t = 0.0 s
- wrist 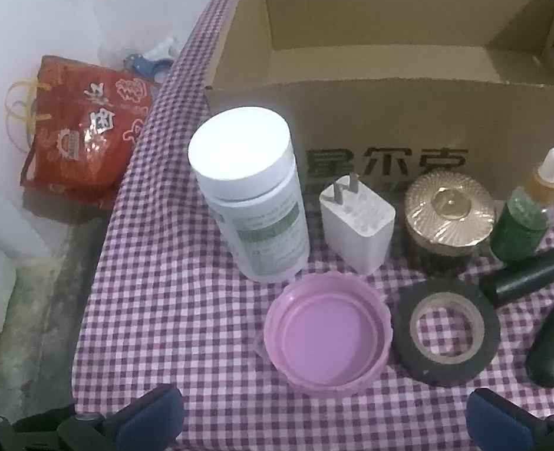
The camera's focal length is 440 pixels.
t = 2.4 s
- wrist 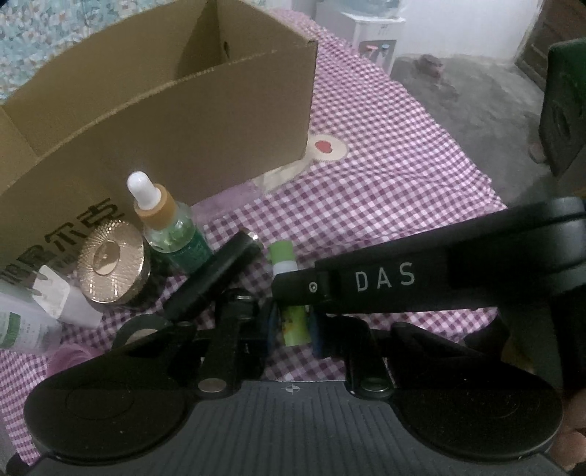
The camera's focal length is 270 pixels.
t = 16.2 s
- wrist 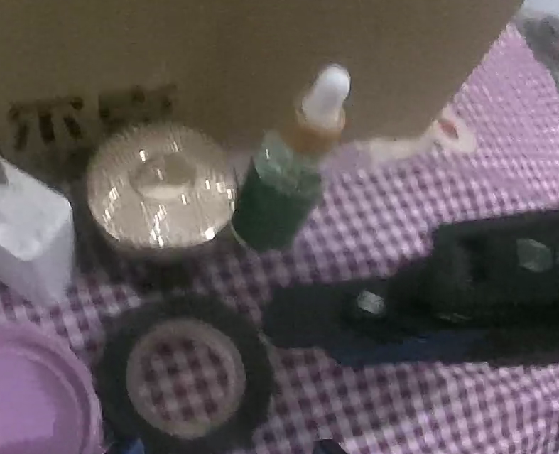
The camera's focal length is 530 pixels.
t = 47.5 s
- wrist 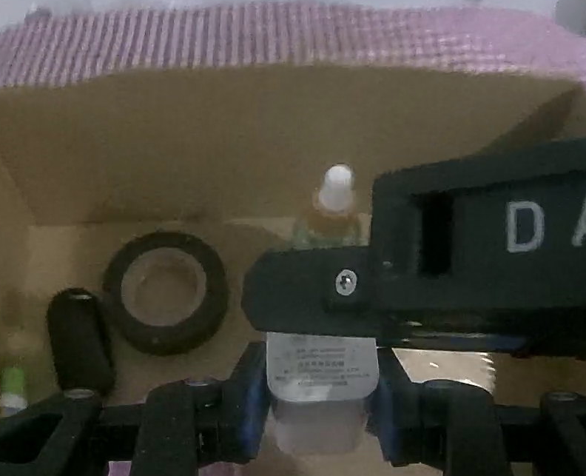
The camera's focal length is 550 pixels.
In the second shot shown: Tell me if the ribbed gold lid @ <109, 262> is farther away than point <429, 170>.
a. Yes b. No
b
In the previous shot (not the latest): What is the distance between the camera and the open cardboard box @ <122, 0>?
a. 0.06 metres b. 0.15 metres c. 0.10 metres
b
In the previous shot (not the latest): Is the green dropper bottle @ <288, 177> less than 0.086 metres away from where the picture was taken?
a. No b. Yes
a
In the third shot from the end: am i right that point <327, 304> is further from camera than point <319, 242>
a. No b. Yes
a
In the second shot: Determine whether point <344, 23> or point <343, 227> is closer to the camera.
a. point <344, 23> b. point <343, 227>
b
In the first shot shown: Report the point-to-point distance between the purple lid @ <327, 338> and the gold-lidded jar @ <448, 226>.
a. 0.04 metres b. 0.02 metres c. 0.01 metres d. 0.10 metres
d
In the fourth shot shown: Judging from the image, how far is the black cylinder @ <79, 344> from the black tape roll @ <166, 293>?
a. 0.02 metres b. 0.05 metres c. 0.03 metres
b
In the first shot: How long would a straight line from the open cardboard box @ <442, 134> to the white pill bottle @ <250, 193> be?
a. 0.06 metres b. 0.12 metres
b
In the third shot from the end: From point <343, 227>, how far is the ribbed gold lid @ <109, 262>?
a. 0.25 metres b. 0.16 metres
b
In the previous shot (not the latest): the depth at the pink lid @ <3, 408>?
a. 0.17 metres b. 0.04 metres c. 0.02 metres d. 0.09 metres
a
